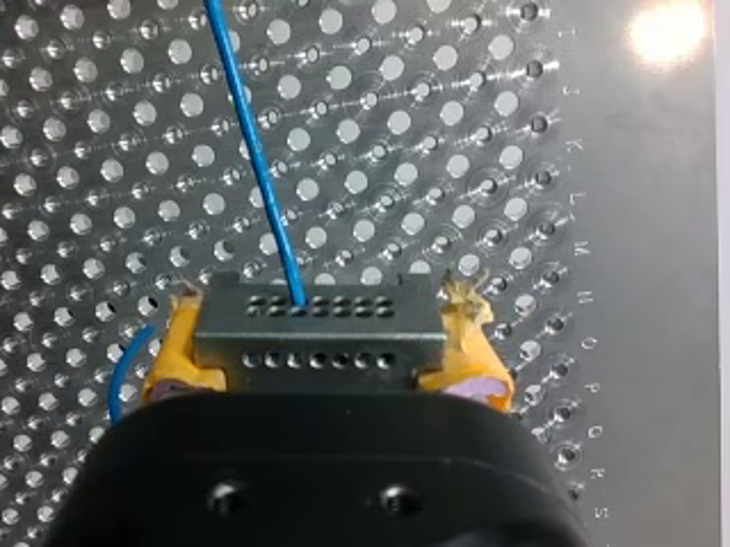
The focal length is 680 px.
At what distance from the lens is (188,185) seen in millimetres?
316

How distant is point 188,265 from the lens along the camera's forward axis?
1.063 ft

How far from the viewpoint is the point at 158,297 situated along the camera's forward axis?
32.6cm

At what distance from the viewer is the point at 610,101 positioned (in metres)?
0.294

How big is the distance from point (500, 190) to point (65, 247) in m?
0.202

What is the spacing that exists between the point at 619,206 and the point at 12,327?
28.4 cm

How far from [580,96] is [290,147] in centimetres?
12.4

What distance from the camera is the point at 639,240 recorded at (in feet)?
1.010

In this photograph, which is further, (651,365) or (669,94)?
(651,365)

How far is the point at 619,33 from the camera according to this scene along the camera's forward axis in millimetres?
287

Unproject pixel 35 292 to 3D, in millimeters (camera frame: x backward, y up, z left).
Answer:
(-320, -9, 157)

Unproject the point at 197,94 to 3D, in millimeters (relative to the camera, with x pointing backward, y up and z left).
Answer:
(-304, 80, 75)

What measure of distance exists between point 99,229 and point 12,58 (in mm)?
83

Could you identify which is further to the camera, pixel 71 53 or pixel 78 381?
pixel 78 381

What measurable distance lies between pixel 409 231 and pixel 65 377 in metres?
0.184

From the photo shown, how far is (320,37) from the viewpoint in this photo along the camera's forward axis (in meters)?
0.294

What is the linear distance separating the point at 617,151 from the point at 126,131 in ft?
0.704

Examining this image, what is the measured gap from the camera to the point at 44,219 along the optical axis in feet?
1.028

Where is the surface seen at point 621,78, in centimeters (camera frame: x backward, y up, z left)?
(-29.1, 7.9, -10.4)

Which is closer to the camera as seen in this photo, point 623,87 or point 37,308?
point 623,87

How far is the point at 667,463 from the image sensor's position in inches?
13.13
